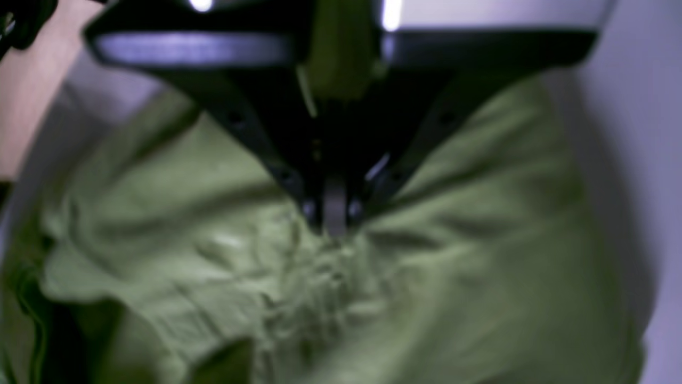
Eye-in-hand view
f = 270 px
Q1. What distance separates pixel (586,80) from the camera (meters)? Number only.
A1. 0.094

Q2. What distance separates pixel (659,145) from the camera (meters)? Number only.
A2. 0.090

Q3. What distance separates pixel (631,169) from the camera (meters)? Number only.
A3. 0.092

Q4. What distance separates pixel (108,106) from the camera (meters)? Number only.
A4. 0.142

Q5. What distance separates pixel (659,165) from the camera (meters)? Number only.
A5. 0.090

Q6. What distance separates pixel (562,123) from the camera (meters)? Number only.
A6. 0.097

